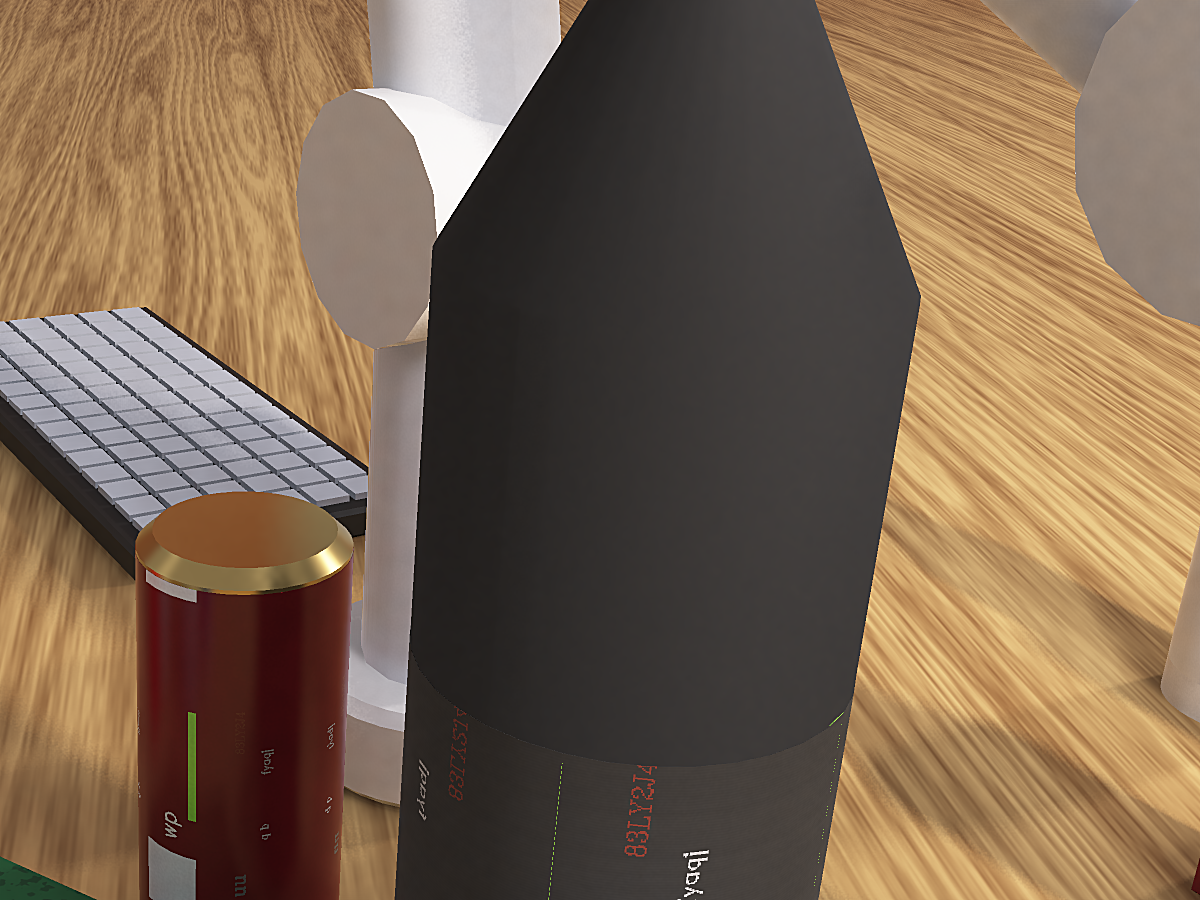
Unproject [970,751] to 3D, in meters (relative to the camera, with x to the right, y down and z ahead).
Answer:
(0.135, 0.110, 0.600)

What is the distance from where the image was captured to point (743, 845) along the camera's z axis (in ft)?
0.97

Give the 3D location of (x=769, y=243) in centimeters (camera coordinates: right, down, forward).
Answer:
(2.7, -3.3, 26.0)

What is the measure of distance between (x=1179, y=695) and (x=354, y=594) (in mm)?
329

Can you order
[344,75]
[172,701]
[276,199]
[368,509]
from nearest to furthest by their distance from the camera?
1. [172,701]
2. [368,509]
3. [276,199]
4. [344,75]

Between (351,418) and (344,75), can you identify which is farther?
(344,75)

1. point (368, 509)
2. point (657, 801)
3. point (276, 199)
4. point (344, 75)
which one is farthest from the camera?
point (344, 75)

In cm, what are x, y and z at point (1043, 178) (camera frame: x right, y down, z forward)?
(44.0, -27.0, 163.3)

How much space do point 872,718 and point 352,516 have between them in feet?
0.79

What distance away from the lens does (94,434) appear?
0.76 m

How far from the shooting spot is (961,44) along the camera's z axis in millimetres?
2605

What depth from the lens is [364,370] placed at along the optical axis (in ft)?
3.02

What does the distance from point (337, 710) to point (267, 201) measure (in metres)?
0.90

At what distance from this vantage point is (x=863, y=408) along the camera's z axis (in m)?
0.28

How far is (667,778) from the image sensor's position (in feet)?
0.94

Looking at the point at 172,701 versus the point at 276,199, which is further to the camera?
the point at 276,199

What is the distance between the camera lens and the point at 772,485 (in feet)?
0.88

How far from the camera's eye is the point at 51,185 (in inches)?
48.81

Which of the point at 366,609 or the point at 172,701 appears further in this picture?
the point at 366,609

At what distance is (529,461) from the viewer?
271 millimetres

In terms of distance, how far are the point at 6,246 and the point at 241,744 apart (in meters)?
0.77

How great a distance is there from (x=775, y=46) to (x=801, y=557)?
0.277 ft

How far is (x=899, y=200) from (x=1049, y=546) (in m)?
0.74
